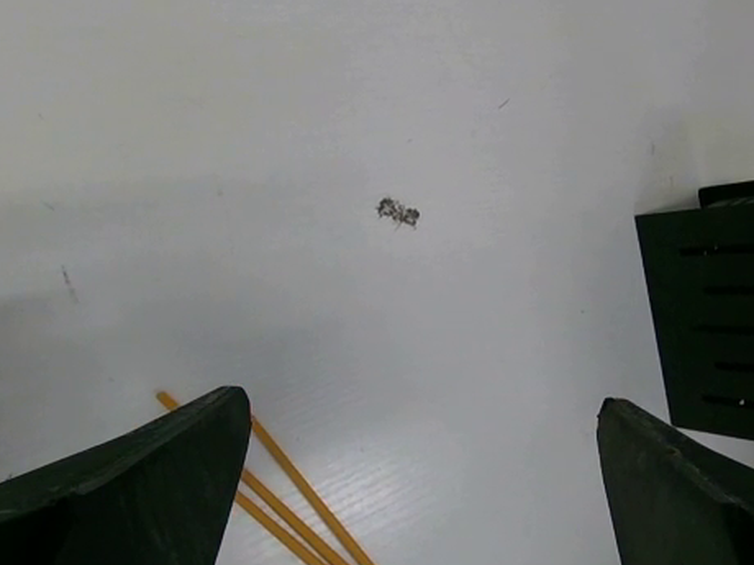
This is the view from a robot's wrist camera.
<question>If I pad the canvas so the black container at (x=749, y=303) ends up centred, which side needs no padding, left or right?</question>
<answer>Left.</answer>
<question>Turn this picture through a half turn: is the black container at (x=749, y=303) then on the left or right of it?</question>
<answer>Left.</answer>
